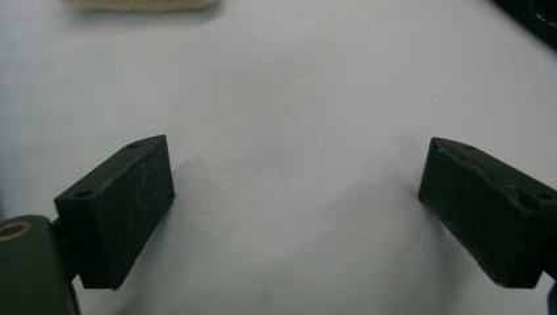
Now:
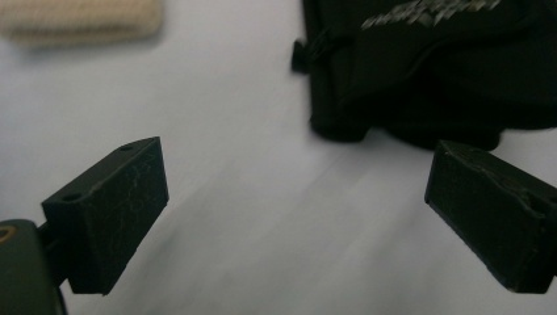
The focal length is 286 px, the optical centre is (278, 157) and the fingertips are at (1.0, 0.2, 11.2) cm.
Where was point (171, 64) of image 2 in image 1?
[225, 40]
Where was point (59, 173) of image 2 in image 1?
[89, 148]
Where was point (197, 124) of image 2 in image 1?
[242, 109]
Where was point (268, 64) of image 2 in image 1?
[329, 48]
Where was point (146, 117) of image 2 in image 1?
[188, 96]
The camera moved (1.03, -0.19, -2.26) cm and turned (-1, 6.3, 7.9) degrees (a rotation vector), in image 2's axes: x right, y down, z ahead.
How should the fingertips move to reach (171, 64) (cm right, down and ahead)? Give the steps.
In image 1: (225, 40)
Lens distortion: small
With the camera's turn undone = (225, 40) rotated by (1, -6.3, -7.9) degrees = (174, 41)
Parallax in y = 41 - 64 = -23 px
Pixels from centre = 41 - 157 = -116 px
Depth = (focal length × move down - pixels from centre × move ahead) / parallax = (286 × (-0.19) - (-116) × (-2.26)) / (-23) = (-54.34 - 262.16) / (-23) = -316.5 / (-23) = 13.8 cm
Right of the camera = (x - centre x) × depth / focal length = (171 - 278) × 13.8 / 286 = -5.2 cm
Down from the camera = (y - centre y) × depth / focal length = (64 - 157) × 13.8 / 286 = -4.5 cm
Offset = (right, down, depth) - fingertips = (-5.2, -4.5, 13.8) - (1.0, 0.2, 11.2) = (-6.2, -4.7, 2.6) cm
Between the fingers? no
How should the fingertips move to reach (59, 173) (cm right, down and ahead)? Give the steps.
In image 1: (89, 148)
Lens distortion: small
With the camera's turn undone = (89, 148) rotated by (1, -6.3, -7.9) degrees = (40, 173)
Parallax in x = 40 - 59 = -19 px
Pixels from centre = 40 - 278 = -238 px
Depth = (focal length × move right - pixels from centre × move ahead) / parallax = (286 × 1.03 - (-238) × (-2.26)) / (-19) = (294.58 - 537.88) / (-19) = -243.3 / (-19) = 12.8 cm
Right of the camera = (x - centre x) × depth / focal length = (59 - 278) × 12.8 / 286 = -9.8 cm
Down from the camera = (y - centre y) × depth / focal length = (173 - 157) × 12.8 / 286 = 0.7 cm
Offset = (right, down, depth) - fingertips = (-9.8, 0.7, 12.8) - (1.0, 0.2, 11.2) = (-10.8, 0.5, 1.6) cm
Between the fingers? no
